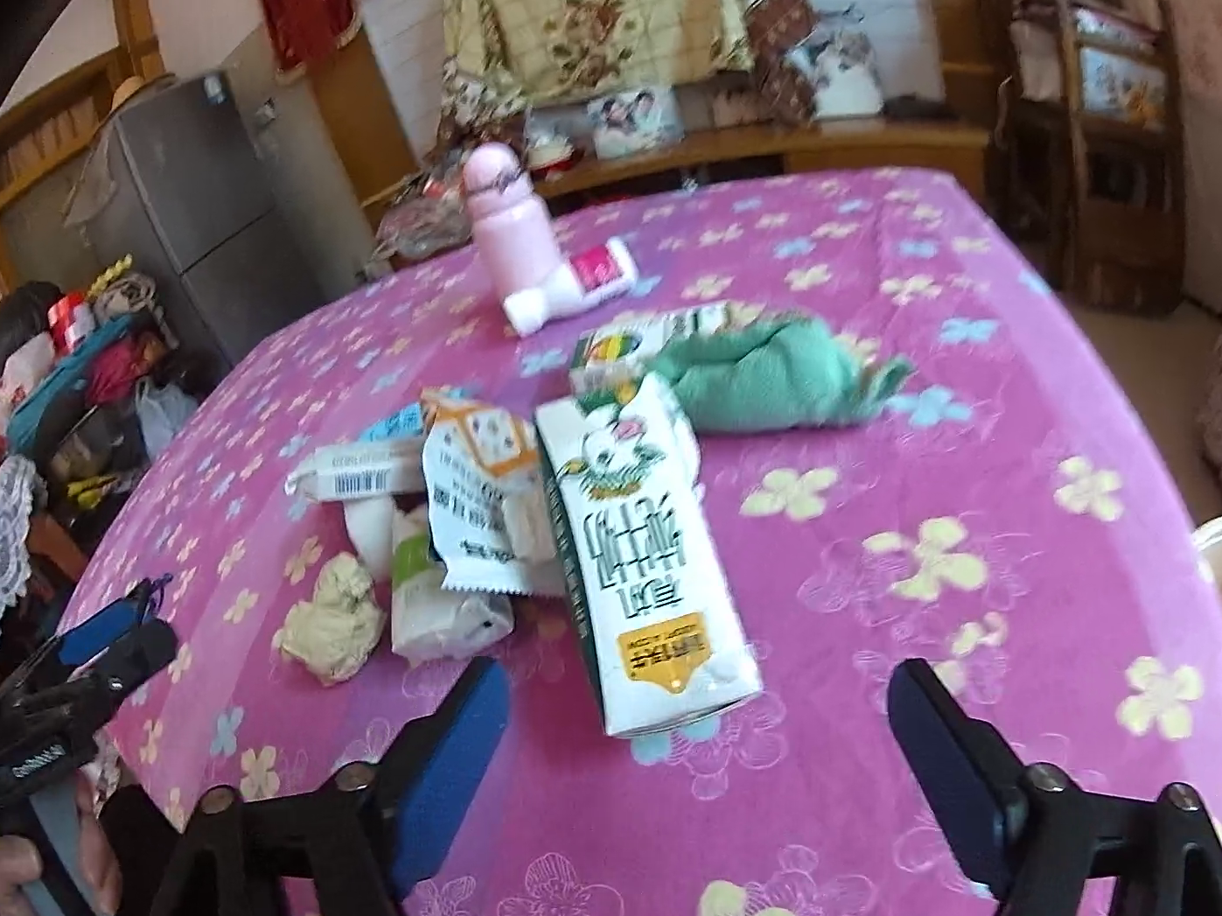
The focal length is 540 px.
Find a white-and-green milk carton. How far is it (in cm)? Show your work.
Position in the image: (645, 548)
Endpoints: (578, 568), (711, 538)
Size in the image = sqrt((711 - 578)^2 + (568 - 538)^2) = 136 px
Physical size ≈ 4.3 cm
Depth = focal length * physical size / size in the image = 540 * 4.3 / 136 = 17.1 cm
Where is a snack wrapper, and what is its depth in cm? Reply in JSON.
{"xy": [470, 492], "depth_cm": 21.4}
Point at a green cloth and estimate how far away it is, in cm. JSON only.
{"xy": [771, 374], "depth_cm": 24.1}
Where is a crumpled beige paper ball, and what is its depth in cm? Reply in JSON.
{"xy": [330, 618], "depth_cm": 20.8}
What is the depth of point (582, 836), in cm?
16.1
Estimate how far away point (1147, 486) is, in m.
0.19
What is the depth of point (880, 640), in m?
0.18
